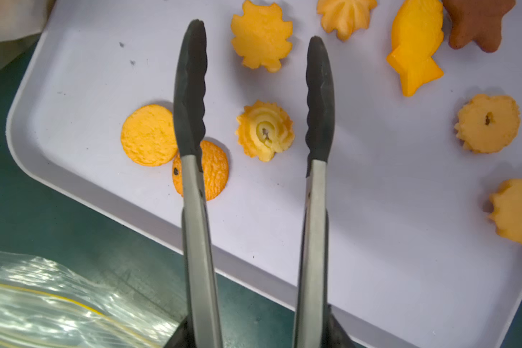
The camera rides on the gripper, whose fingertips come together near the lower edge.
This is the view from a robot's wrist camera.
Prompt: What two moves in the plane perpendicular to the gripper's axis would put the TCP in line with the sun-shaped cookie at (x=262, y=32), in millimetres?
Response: right: 3 mm and up: 105 mm

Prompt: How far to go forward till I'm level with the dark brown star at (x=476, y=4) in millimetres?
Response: roughly 141 mm

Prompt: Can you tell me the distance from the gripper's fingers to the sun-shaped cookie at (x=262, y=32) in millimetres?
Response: roughly 173 mm

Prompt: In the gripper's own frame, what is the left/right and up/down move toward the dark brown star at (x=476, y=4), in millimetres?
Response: right: 150 mm and up: 121 mm

